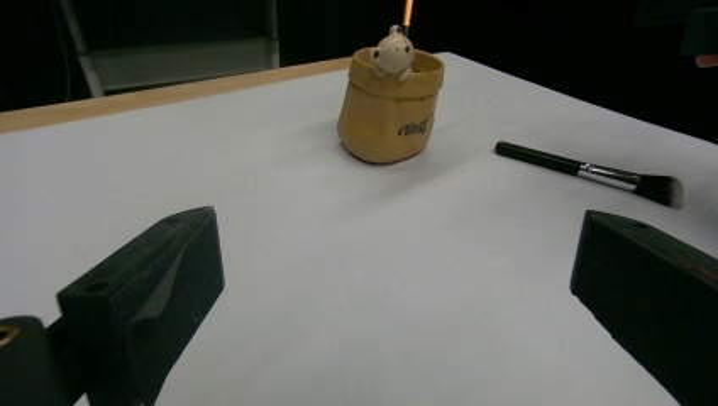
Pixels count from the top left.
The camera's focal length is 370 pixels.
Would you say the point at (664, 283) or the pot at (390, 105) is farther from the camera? the pot at (390, 105)
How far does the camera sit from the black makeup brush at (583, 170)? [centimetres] approx. 32.1 centimeters
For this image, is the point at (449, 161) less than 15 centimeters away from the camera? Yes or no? no
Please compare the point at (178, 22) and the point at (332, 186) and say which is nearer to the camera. the point at (332, 186)
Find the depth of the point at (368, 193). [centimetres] approx. 27.9 centimeters
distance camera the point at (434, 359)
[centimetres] approx. 17.7 centimeters
